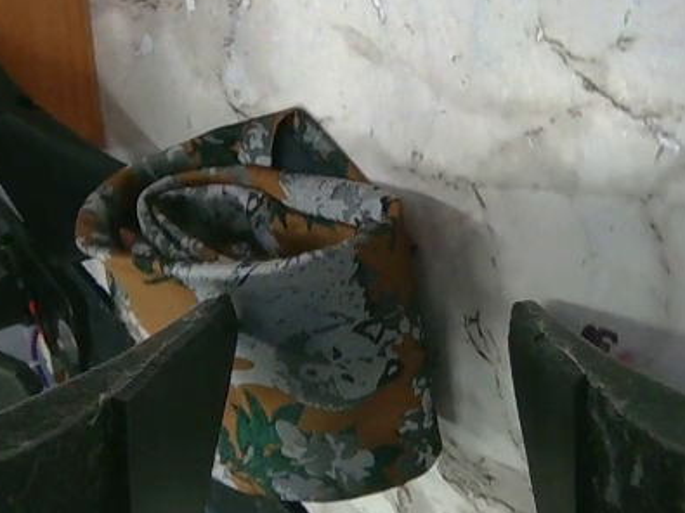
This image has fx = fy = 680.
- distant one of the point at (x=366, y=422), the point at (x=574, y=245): The point at (x=366, y=422).
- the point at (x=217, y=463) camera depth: 7.0 in.
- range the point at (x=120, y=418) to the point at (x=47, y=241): 8.3 in.
